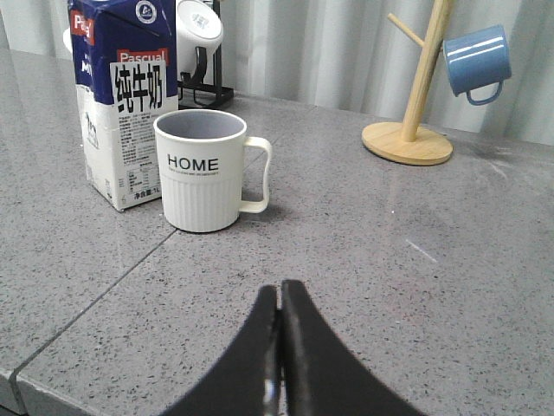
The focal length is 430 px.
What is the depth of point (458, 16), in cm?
67.9
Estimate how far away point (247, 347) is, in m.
0.081
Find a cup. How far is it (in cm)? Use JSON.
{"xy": [201, 143], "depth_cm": 35.2}
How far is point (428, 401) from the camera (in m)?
0.267
